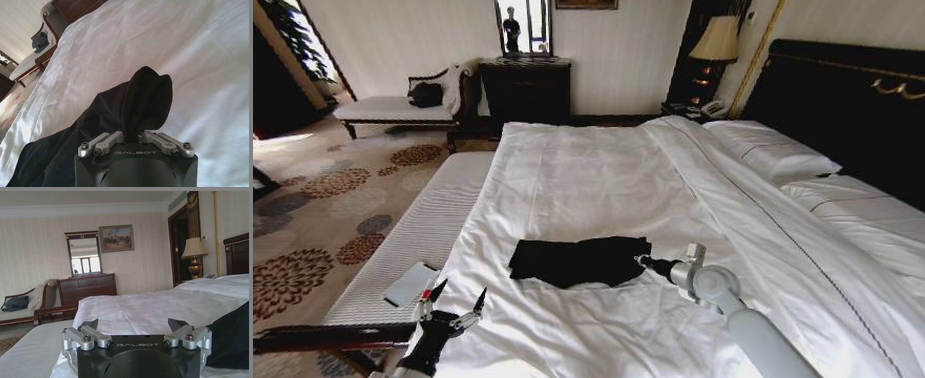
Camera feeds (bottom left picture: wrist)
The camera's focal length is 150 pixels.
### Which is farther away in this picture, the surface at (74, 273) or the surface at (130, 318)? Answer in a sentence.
The surface at (74, 273) is farther.

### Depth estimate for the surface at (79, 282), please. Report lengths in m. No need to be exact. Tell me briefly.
About 3.1 m.

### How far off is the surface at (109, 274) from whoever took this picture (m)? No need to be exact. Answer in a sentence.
I'd estimate 3.2 m.

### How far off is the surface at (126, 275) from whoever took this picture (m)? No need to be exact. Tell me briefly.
3.8 m.

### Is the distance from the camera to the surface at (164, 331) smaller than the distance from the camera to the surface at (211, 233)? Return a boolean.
True

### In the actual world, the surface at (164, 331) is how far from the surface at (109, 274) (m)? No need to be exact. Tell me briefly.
2.7 m

